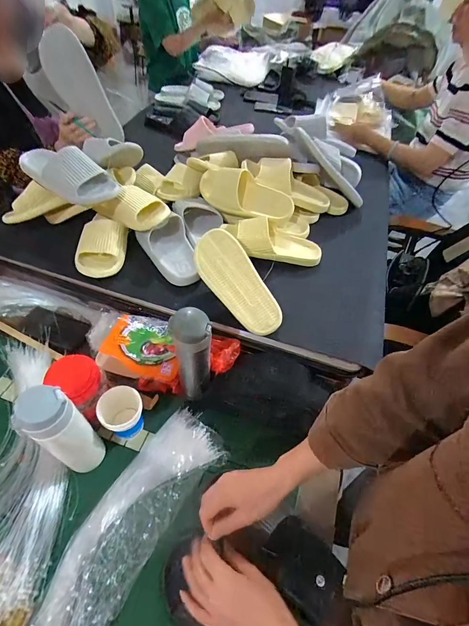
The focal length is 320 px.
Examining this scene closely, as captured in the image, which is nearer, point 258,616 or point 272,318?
point 258,616

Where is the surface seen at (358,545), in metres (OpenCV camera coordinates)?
(0.144, 0.271, 0.369)

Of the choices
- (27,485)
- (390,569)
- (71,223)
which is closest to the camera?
(390,569)

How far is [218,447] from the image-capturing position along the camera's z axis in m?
0.58

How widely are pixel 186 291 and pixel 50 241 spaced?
1.354ft

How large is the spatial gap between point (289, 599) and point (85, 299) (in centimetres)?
69.8

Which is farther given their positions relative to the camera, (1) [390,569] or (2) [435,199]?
(2) [435,199]

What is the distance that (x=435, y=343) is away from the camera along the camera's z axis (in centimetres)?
32.3

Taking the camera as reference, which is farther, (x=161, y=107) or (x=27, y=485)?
(x=161, y=107)

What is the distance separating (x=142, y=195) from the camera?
29.85 inches

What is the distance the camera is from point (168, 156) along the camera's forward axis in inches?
48.64

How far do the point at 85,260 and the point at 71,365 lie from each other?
0.30 m

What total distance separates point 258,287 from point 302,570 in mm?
480

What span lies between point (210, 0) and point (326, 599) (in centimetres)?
221.0

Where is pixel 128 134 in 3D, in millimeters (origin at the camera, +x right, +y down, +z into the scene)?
(-380, -643, 1140)

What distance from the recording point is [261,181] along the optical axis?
0.85 metres

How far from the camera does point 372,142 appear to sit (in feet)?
4.26

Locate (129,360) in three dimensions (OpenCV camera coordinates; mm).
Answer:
(-199, 89, 600)

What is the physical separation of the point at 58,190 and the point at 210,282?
0.43m

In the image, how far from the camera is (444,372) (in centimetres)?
30.4

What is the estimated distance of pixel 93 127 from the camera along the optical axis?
0.94 meters

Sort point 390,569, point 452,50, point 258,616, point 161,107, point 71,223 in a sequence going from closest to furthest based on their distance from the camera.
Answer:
point 390,569, point 258,616, point 71,223, point 161,107, point 452,50

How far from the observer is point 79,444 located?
1.644ft
